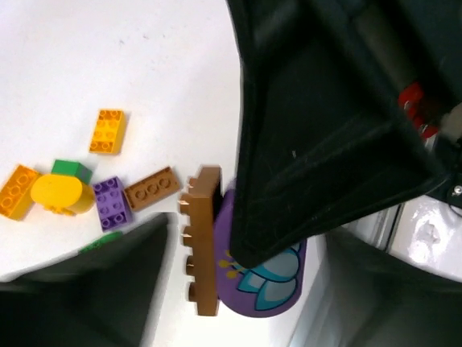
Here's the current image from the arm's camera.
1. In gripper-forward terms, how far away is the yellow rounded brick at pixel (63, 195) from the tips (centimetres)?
14.2 cm
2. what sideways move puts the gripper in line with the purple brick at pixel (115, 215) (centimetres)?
left by 16.2 cm
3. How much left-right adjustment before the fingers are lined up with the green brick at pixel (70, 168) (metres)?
left by 0.221 m
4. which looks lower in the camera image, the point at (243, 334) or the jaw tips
the point at (243, 334)
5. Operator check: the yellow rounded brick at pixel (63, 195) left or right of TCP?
left
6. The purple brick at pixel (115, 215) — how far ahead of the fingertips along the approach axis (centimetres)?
12.6 cm
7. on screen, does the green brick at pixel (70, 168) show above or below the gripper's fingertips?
above
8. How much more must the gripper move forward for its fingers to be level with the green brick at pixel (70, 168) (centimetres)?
17.4 cm
